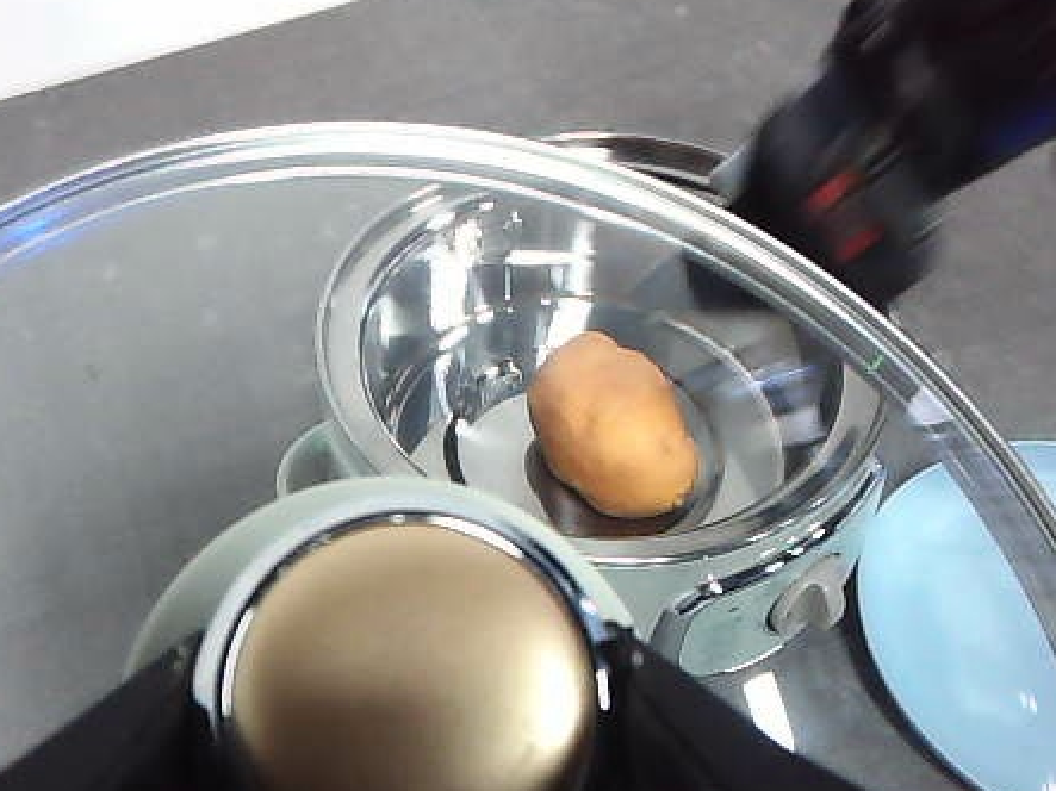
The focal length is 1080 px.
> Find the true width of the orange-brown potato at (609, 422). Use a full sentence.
Width-wise, the orange-brown potato at (609, 422) comes in at 6.1 cm.
